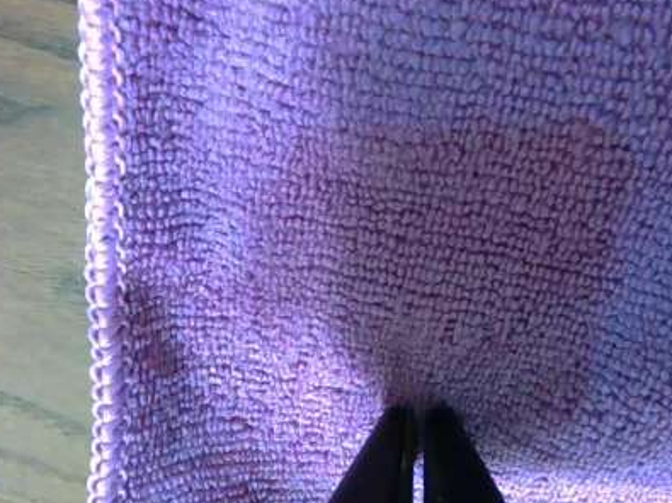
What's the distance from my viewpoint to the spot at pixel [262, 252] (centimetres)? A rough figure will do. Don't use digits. eight centimetres
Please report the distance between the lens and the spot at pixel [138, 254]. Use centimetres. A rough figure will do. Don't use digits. eight centimetres
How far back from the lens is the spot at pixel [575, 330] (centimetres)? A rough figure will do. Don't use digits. seven centimetres
